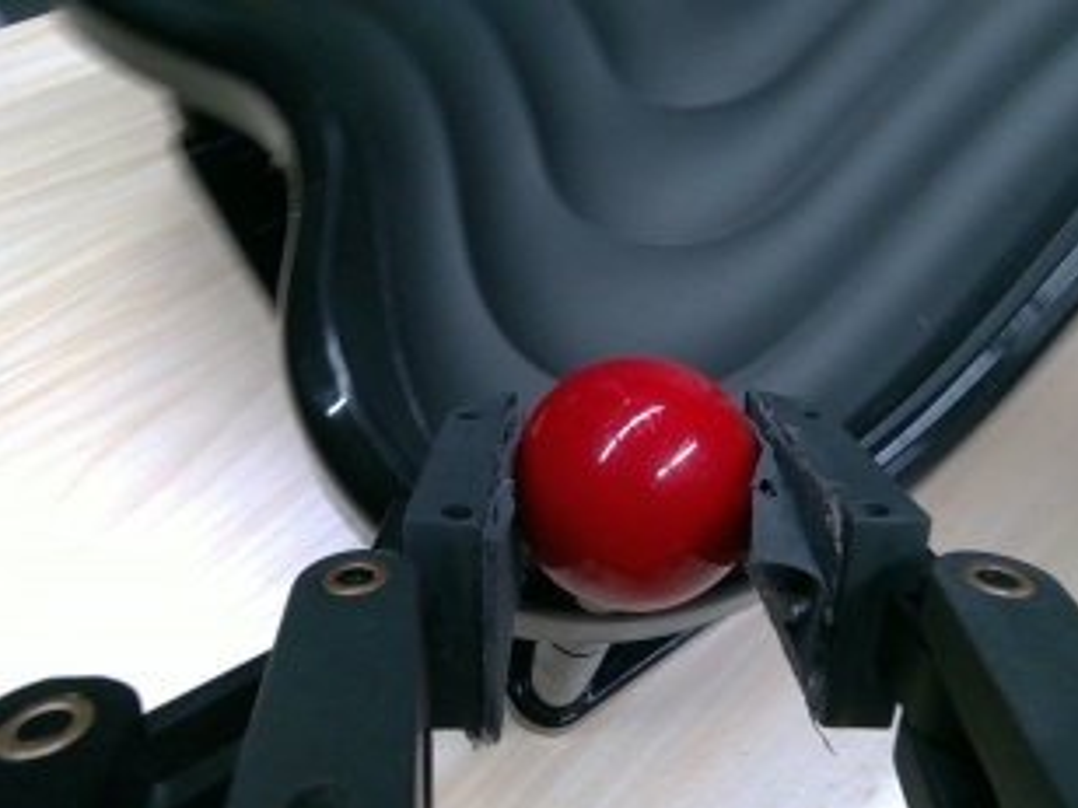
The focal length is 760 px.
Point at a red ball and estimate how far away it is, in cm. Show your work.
Pixel: (635, 463)
Endpoints: (638, 362), (638, 610)
Apparent span = 610 - 362 = 248 px
Actual span ≈ 3.2 cm
Distance from the camera = focal length · actual span / apparent span = 760 · 3.2 / 248 = 9.8 cm
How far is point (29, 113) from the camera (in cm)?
31.4
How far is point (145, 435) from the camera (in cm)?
24.5
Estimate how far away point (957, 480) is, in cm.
26.3
